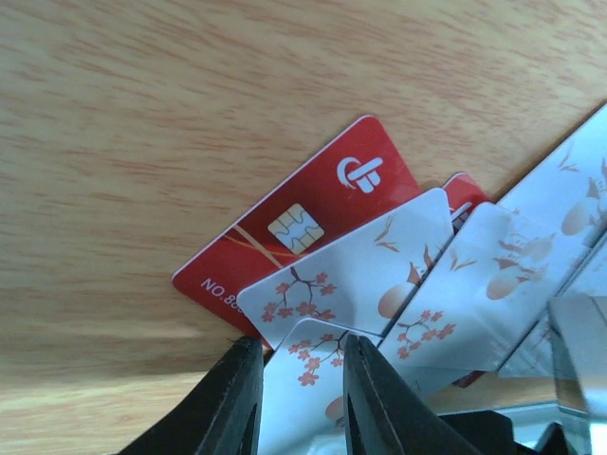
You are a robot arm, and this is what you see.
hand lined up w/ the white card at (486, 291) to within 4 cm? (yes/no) no
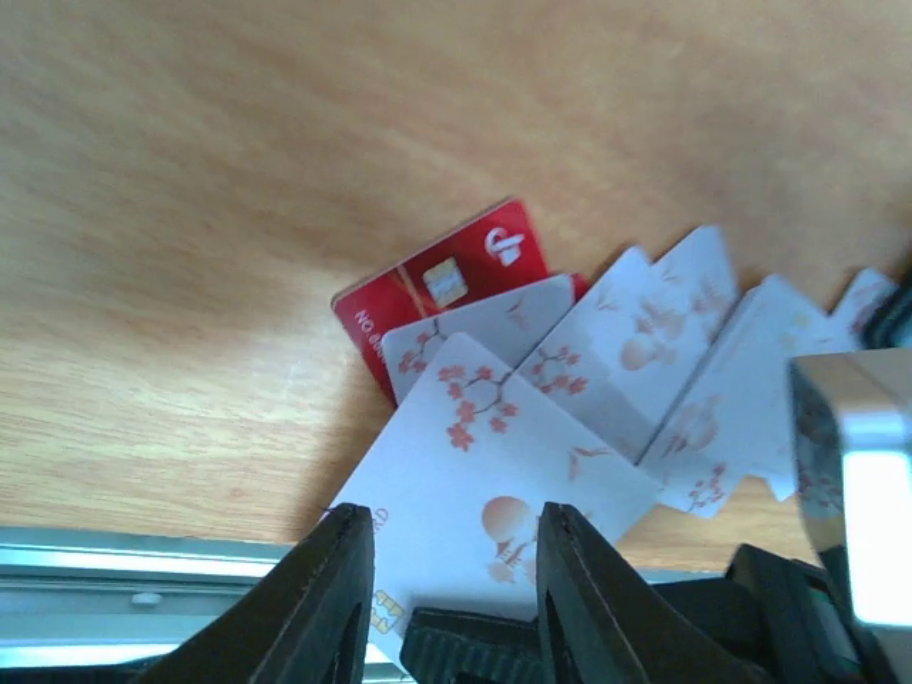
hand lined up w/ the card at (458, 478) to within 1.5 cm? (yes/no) no
